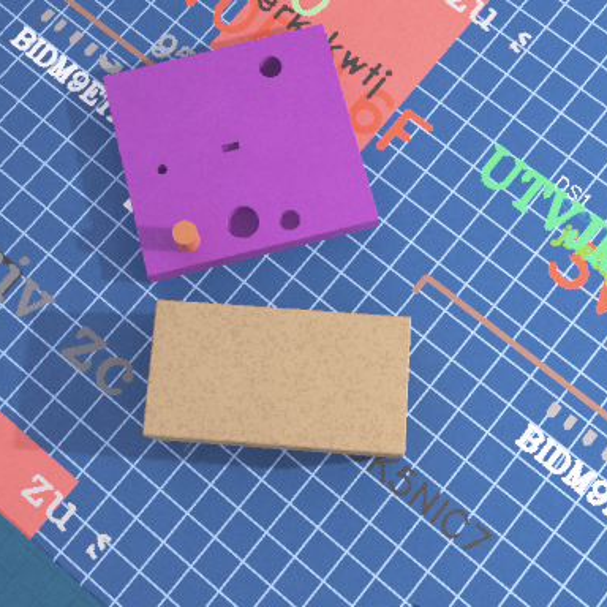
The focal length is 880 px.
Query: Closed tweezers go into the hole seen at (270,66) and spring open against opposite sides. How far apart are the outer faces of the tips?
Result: ~0.5 inches
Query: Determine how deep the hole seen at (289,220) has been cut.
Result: ~0.2 inches
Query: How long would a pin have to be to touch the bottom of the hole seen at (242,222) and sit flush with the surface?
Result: ~0.4 inches
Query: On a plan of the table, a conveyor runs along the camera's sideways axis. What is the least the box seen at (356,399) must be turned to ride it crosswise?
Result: ~88°
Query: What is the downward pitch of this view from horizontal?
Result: ~78°
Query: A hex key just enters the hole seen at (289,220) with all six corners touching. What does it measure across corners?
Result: ~0.5 inches
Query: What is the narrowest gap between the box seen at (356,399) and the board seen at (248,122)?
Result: ~0.7 inches
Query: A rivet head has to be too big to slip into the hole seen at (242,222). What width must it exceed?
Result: ~0.7 inches
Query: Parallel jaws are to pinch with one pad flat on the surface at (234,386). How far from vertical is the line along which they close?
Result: ~0°
